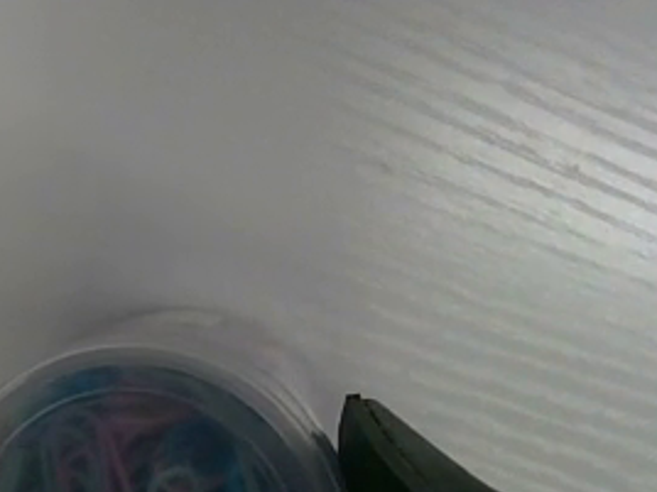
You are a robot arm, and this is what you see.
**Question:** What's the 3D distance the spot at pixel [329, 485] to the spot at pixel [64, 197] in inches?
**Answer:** 3.1 in

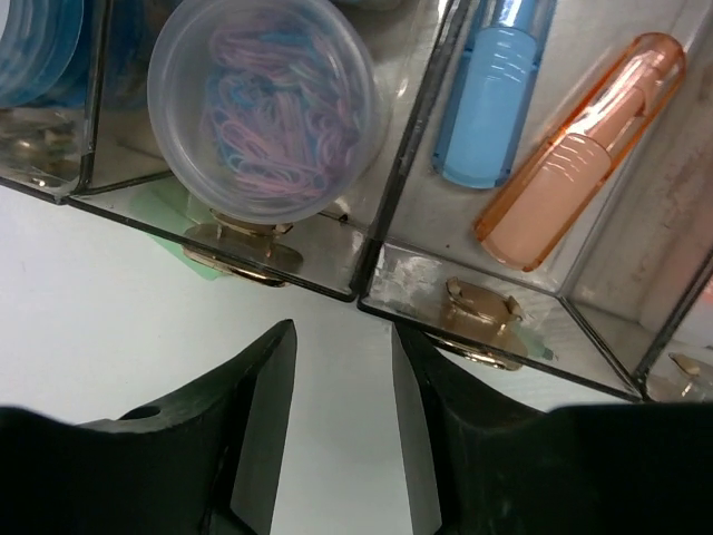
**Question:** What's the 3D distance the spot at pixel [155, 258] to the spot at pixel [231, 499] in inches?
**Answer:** 5.4 in

